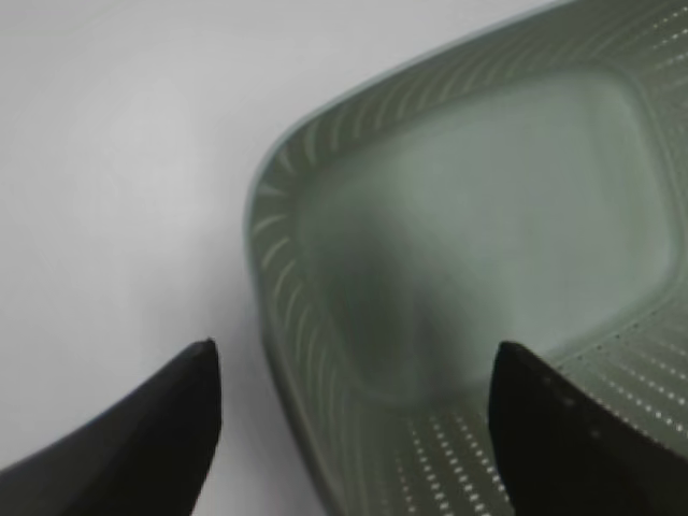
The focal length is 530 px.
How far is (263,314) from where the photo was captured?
223mm

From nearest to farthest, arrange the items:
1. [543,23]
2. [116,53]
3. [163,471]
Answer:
[163,471]
[116,53]
[543,23]

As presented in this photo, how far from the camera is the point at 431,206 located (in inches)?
9.20

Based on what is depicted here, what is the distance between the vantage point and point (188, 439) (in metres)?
0.099

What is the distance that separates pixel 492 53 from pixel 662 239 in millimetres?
122

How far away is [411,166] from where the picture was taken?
230mm

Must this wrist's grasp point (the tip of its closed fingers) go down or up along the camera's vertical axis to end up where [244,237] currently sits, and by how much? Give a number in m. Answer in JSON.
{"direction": "up", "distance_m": 0.035}

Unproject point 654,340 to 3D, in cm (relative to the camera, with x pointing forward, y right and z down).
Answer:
(24.7, 14.3, 4.5)

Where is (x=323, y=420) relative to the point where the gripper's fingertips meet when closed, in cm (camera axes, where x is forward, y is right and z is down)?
(10.2, -1.2, 4.2)

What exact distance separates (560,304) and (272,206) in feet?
0.463

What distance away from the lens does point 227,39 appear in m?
0.214

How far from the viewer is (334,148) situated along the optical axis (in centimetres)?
22.3

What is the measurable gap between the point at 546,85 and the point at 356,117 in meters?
0.089

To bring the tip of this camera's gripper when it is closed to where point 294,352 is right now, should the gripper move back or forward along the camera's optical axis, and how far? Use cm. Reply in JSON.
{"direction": "forward", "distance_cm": 10.3}

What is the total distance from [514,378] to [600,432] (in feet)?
0.081

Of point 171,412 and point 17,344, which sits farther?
point 17,344

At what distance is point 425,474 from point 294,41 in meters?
0.185

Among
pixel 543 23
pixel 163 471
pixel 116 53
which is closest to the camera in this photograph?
pixel 163 471

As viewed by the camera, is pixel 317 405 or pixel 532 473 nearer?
pixel 532 473

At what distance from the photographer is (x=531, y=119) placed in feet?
0.780

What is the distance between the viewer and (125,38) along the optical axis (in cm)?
20.7

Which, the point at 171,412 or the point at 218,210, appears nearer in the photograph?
the point at 171,412

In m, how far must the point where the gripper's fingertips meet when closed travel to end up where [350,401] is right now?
0.118

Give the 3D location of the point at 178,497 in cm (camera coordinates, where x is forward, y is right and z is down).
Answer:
(9.6, -3.0, 4.6)

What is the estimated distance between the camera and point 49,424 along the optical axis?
0.701 ft

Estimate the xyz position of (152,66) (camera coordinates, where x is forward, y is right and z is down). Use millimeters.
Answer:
(209, -77, -70)

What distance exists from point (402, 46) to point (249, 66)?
2.56 inches
